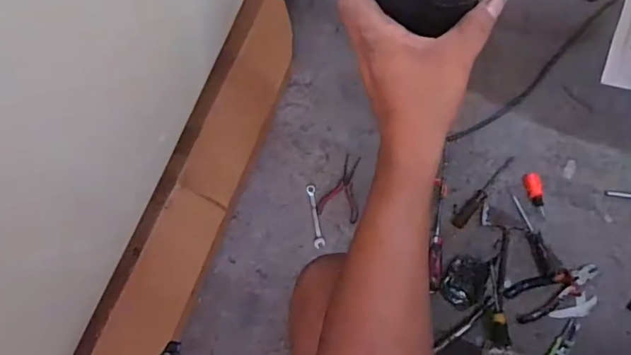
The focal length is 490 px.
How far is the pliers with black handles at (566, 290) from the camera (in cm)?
94.3
